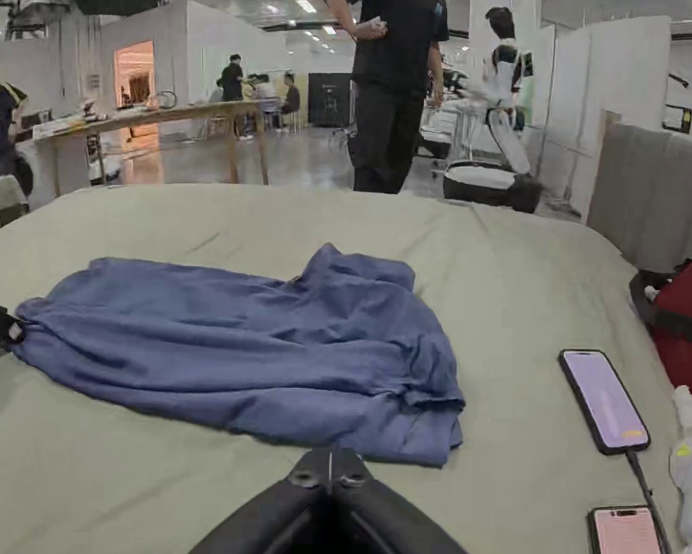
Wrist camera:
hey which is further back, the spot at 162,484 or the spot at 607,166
Comparing the spot at 607,166 and the spot at 162,484, the more distant object is the spot at 607,166.

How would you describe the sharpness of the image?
Somewhat soft and grainy

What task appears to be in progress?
Handling or folding fabric

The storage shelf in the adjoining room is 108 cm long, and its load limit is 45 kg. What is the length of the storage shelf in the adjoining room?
108 cm

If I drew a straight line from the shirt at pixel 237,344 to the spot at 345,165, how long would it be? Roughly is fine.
The vector from the shirt at pixel 237,344 to the spot at 345,165 has a length of 3755 millimeters.

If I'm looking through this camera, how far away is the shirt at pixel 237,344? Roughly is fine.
From the lens, the shirt at pixel 237,344 is about 378 millimeters away.

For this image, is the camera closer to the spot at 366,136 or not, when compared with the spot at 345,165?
yes

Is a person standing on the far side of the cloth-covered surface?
Yes

